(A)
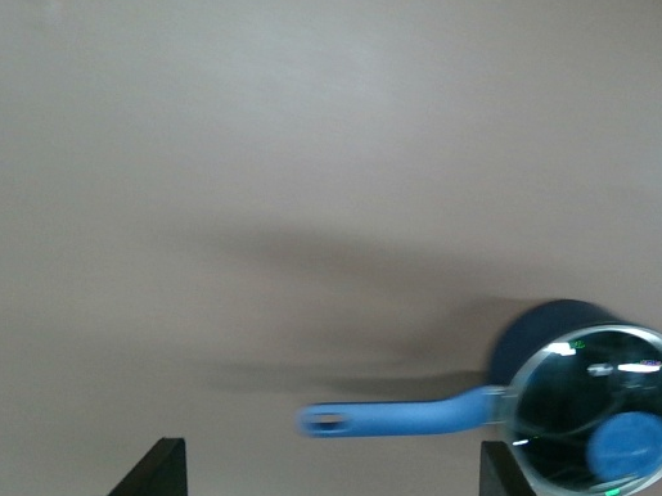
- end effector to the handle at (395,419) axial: 23.0 centimetres
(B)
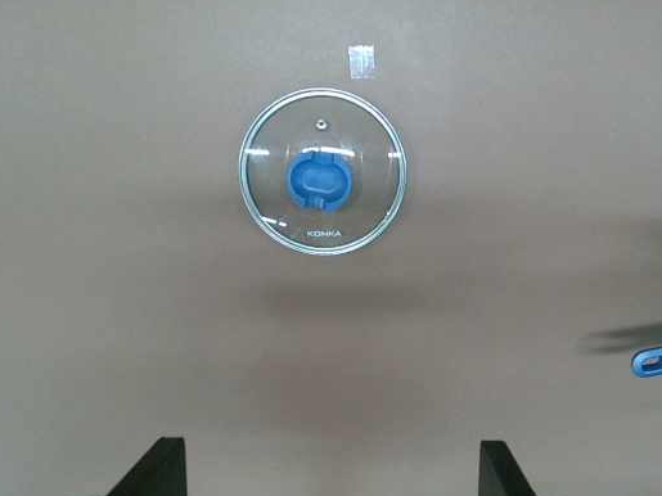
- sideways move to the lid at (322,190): left by 3.4 centimetres
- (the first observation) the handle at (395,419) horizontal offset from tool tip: right by 3.3 centimetres
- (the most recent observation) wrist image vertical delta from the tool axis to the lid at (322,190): up by 10.2 centimetres
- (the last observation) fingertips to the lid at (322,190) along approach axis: 33.4 centimetres
